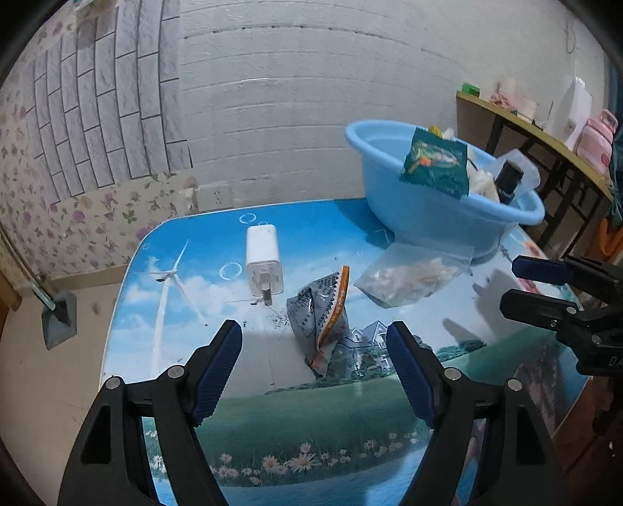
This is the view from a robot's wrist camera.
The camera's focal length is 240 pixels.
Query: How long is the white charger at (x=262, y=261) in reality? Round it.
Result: 0.07 m
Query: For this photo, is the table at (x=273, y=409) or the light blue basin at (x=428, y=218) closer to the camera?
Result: The table
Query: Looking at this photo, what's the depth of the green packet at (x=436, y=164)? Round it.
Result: 0.15 m
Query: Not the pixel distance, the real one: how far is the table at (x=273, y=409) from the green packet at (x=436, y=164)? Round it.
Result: 0.20 m
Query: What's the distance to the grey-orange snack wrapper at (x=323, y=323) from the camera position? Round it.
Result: 0.14 m
